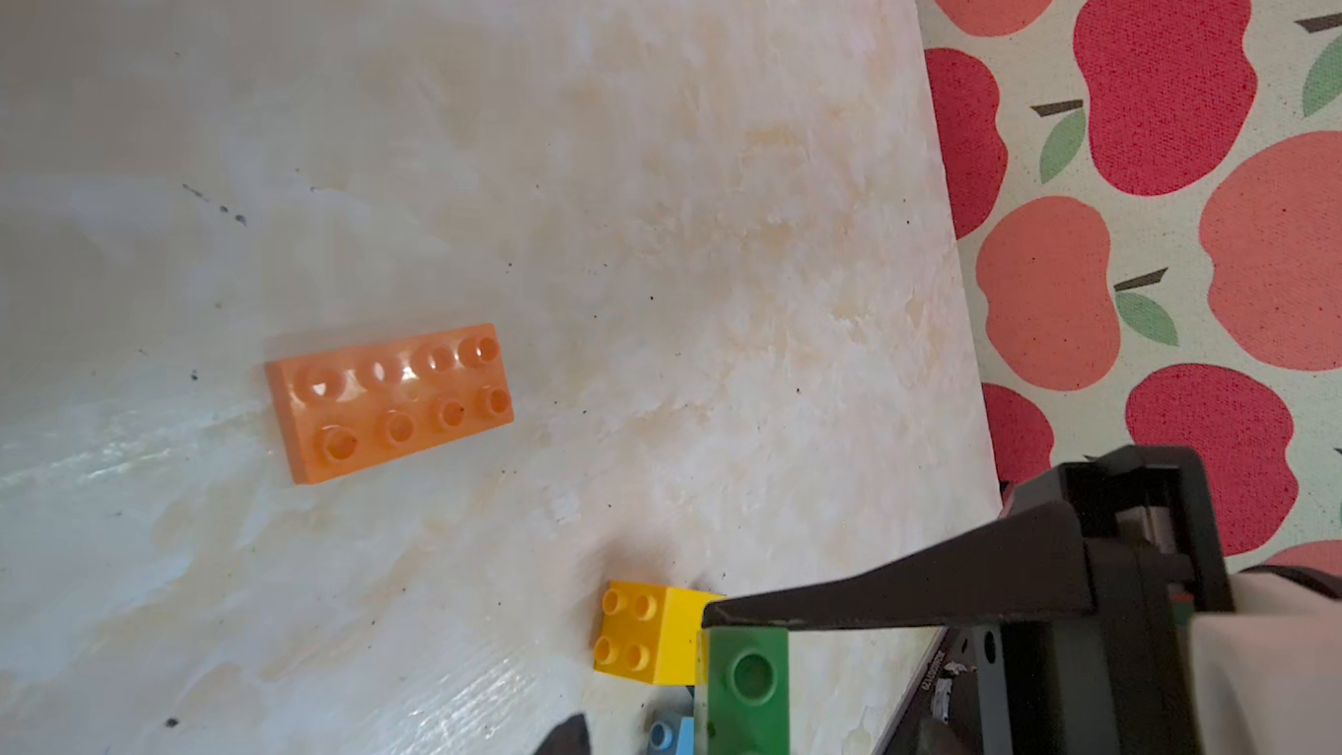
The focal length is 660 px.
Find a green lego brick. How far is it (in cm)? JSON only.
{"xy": [742, 695], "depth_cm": 12.3}
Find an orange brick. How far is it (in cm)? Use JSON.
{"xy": [368, 403], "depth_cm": 18.6}
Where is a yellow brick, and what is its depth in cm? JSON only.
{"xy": [644, 646], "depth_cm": 24.0}
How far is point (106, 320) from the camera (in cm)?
15.1
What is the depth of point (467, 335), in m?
0.213
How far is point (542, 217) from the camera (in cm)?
25.3
